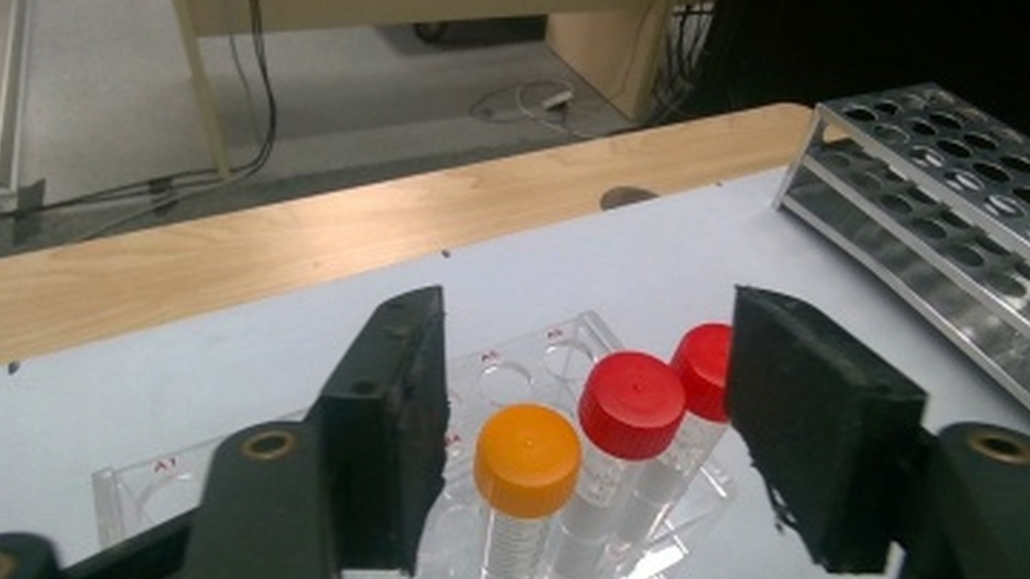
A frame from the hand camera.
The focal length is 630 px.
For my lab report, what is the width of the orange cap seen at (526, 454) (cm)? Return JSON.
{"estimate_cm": 2.0}
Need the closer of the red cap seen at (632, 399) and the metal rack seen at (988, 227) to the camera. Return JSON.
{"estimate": "red cap"}
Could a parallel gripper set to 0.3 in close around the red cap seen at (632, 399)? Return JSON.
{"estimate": false}
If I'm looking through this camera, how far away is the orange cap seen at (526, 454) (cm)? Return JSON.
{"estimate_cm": 12.1}
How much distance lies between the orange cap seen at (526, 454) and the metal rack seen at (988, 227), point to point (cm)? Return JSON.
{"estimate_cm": 29.1}
